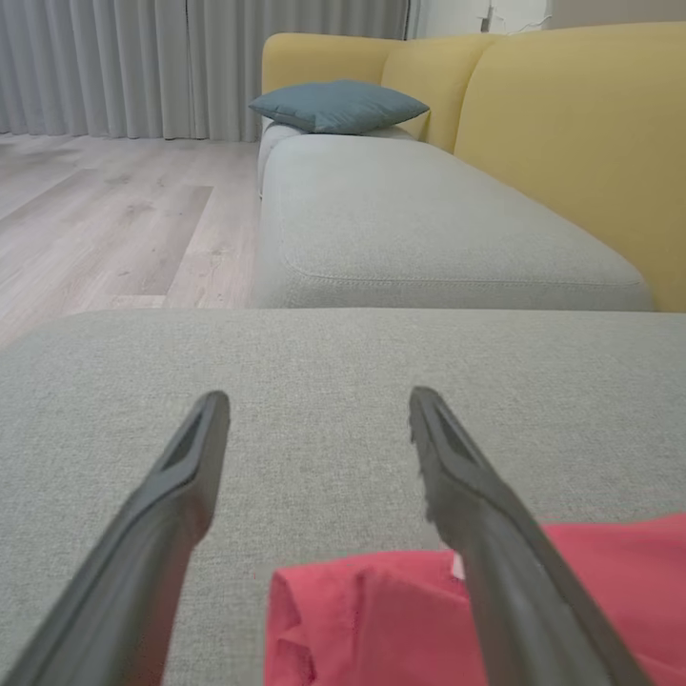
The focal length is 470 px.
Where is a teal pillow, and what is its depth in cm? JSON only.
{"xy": [343, 106], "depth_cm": 152.5}
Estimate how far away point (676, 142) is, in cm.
66.1
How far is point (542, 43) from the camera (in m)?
1.05
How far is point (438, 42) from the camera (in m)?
1.76
